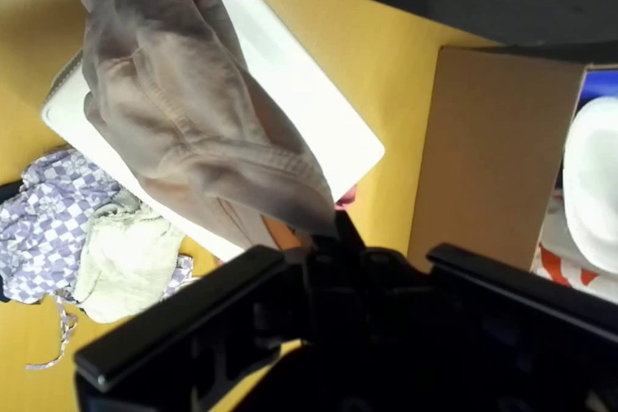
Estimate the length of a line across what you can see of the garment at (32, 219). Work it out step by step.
Actual size ~ 12.2 cm
Edge pixels: (2, 204), (83, 244)
Size in the image = sqrt((83 - 2)**2 + (244 - 204)**2) = 90 px
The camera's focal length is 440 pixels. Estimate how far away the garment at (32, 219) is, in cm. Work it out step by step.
Depth = focal length * actual size / size in the image = 440 * 12.2 / 90 = 59.6 cm
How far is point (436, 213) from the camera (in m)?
0.79
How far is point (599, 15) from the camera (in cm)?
165.5
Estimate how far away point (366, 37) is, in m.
0.70
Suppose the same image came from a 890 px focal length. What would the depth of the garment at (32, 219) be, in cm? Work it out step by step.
Depth = focal length * actual size / size in the image = 890 * 12.2 / 90 = 120.6 cm
